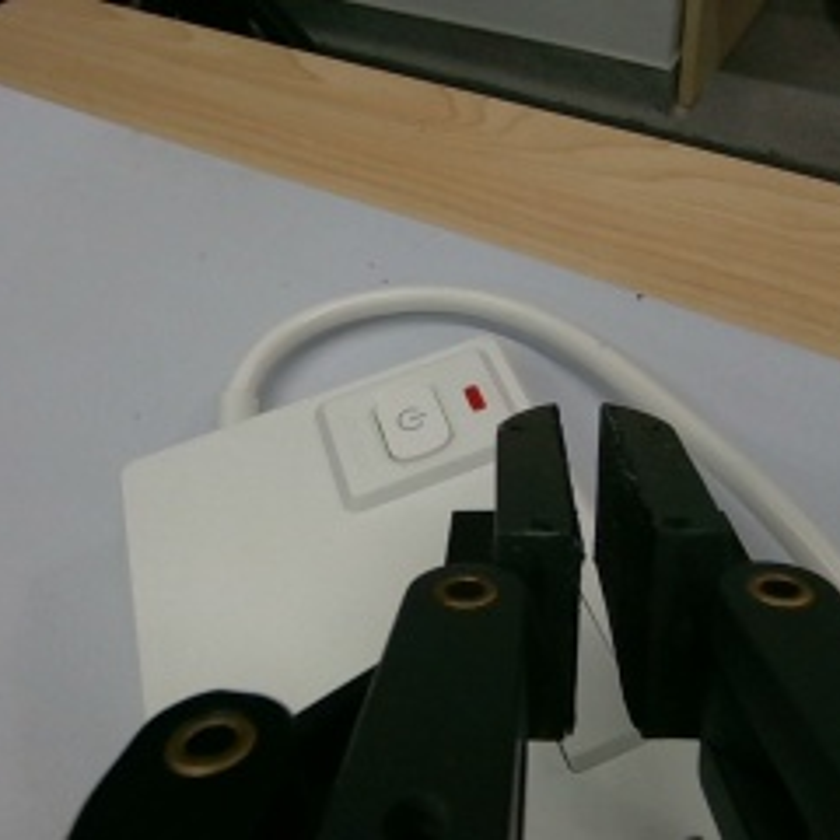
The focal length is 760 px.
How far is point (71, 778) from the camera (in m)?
0.146
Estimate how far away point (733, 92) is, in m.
1.363
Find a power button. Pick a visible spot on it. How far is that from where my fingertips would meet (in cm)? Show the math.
Where the fingertips would meet: pixel (573, 464), depth ≈ 11.2 cm
Power button: pixel (407, 411), depth ≈ 15.7 cm
Ahead = object depth - fingertip depth = 15.7 - 11.2 = 4.5 cm
Right of the fingertips ≈ -3.1 cm
Down from the fingertips ≈ -0.8 cm
Straight-line distance = sqrt(ahead^2 + right^2 + down^2) = sqrt(4.5^2 + (-3.1)^2 + (-0.8)^2) = 5.5 cm
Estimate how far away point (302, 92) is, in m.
0.332
